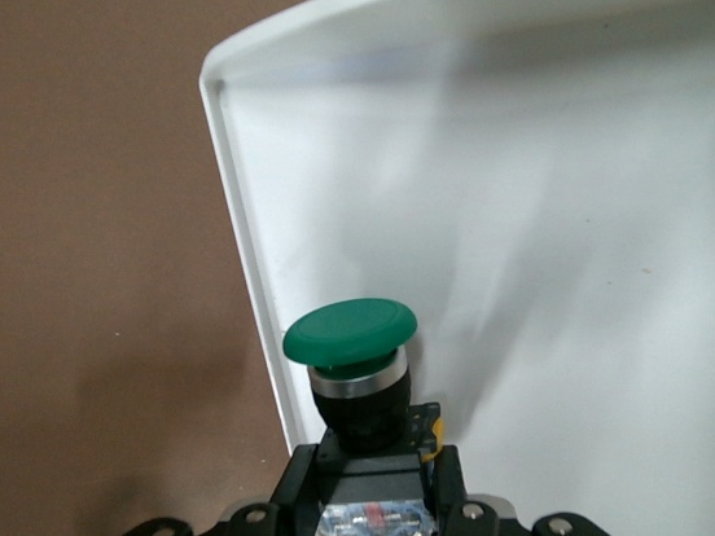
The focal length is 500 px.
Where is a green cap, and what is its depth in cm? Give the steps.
Location: (356, 330)
Edge pixels: (283, 344), (417, 321)
Apparent size = sqrt((417 - 283)^2 + (344 - 321)^2) = 136 px
Physical size: about 4.1 cm
Distance = focal length * physical size / apparent size = 500 * 4.1 / 136 = 15.1 cm
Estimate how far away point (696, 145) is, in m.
0.191
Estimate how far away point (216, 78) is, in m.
0.215
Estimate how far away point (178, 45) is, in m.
0.227
